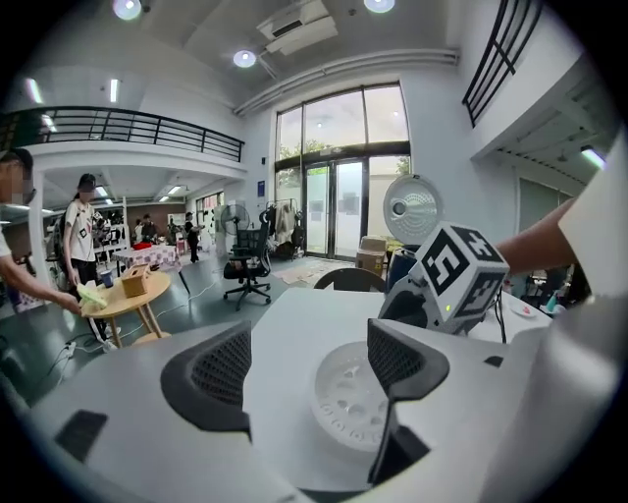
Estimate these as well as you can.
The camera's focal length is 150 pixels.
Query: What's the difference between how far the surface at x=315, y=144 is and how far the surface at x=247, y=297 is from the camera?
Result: About 1.76 meters.
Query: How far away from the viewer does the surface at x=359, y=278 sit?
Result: Its depth is about 1.13 meters.
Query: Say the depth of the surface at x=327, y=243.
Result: Depth: 4.14 meters.
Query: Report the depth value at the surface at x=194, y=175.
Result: Roughly 3.66 meters from the viewpoint.
